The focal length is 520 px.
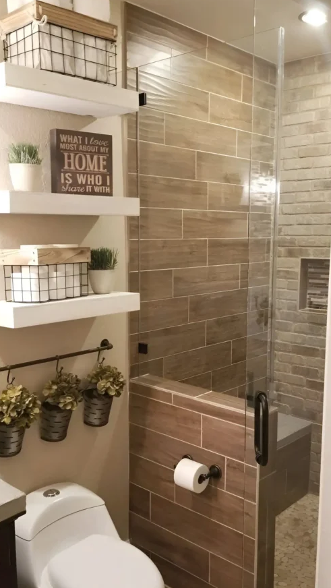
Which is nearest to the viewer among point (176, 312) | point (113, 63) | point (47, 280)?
point (47, 280)

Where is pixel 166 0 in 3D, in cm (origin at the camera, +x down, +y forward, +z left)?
(-129, 232, 0)

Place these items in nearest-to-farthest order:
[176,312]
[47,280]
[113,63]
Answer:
[47,280] → [113,63] → [176,312]

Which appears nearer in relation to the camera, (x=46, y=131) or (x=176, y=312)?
(x=46, y=131)

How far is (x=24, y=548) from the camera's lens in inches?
72.4

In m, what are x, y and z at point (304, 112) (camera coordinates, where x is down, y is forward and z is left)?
(-0.91, 2.61, -0.70)

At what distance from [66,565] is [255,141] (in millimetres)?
1754

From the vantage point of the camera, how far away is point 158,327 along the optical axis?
8.50ft

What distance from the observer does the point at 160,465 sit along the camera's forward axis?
2.37 m

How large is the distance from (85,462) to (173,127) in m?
1.65

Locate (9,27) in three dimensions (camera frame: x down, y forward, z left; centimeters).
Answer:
(-91, 180, 53)

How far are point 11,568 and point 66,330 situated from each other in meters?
0.96

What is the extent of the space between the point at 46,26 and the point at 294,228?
4.25 feet

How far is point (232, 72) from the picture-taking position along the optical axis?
9.07 ft

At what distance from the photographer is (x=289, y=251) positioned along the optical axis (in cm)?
238

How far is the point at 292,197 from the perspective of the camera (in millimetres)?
2501

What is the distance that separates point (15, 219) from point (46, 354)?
1.85 ft

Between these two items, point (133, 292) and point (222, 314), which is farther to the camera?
point (222, 314)

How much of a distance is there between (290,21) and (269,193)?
0.96 m

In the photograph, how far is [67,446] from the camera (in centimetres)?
226

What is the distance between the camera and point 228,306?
293 centimetres

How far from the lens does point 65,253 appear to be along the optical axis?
188 cm

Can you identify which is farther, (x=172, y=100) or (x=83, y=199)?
(x=172, y=100)
